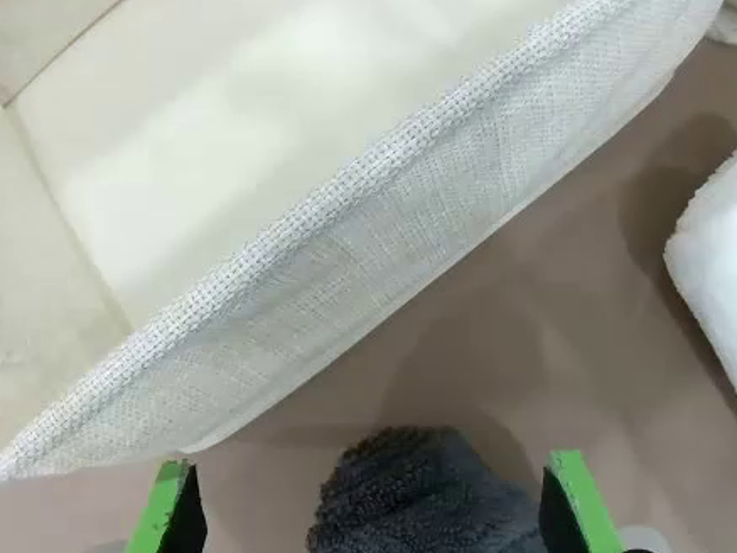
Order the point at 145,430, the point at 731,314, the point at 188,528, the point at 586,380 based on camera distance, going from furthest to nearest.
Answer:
the point at 586,380
the point at 731,314
the point at 145,430
the point at 188,528

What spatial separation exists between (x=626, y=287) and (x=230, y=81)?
191mm

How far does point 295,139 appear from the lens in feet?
0.829

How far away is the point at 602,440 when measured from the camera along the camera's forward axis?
0.224 m

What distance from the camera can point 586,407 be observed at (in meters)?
0.227

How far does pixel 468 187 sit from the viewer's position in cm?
14.9

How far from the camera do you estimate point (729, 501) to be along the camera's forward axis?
0.213m

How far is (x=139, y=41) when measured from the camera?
270 millimetres

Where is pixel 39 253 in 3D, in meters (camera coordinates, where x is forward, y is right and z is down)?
(0.224, -0.133, -0.010)

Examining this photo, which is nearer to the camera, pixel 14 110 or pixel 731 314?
pixel 731 314

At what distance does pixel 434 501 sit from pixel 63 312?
0.152 metres

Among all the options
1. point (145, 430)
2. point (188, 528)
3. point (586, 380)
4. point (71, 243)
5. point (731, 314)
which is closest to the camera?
point (188, 528)

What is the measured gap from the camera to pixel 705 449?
0.218m

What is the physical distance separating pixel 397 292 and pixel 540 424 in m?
0.081

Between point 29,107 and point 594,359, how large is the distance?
29.3 cm

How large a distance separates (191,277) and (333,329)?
0.092 metres

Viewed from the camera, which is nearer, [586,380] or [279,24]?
[586,380]

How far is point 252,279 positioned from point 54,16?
227 mm

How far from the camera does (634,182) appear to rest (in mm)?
238

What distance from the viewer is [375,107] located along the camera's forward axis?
251 mm

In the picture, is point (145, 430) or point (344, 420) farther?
point (344, 420)

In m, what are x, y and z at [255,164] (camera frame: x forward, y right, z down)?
(0.253, -0.048, -0.048)

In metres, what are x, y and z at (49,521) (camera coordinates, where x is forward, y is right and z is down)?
(0.246, -0.151, 0.115)
